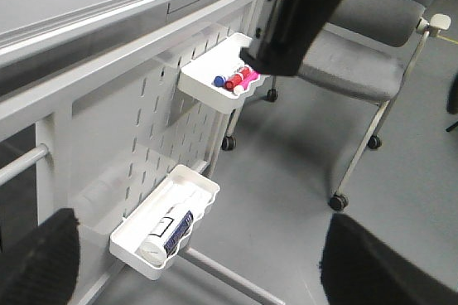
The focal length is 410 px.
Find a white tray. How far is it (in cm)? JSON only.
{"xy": [183, 181], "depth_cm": 70.5}
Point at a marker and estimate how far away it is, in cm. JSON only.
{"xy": [248, 81], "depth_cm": 59.2}
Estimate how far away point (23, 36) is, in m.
0.261
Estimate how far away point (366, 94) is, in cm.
135.2
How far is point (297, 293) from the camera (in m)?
1.175
